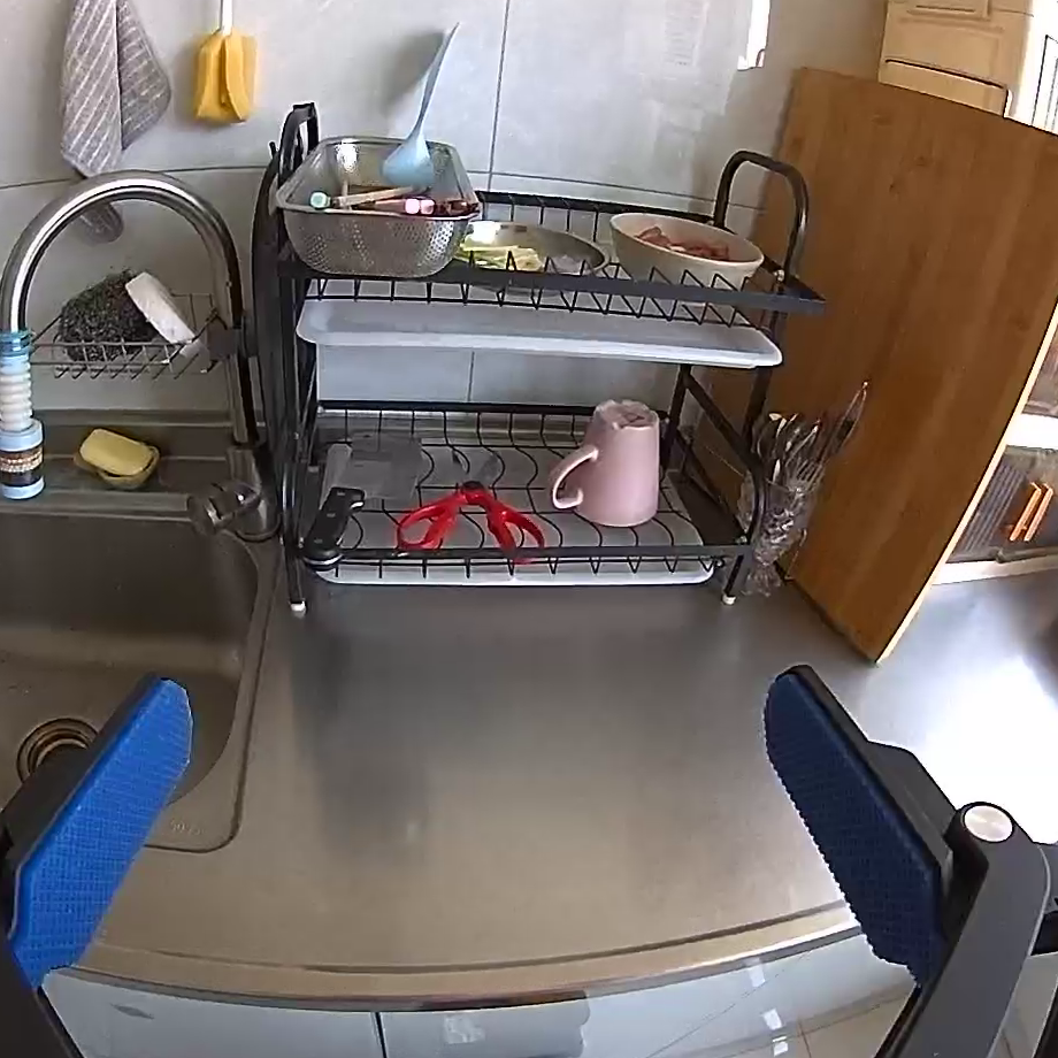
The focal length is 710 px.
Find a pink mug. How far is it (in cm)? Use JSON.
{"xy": [612, 468], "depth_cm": 65.4}
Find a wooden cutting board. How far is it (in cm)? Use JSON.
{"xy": [928, 359], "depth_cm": 51.7}
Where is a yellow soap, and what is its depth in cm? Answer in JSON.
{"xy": [117, 453], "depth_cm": 70.8}
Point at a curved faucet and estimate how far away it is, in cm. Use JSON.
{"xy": [121, 190], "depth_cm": 45.2}
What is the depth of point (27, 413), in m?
0.464
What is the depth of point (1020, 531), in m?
0.657
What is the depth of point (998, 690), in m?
0.561
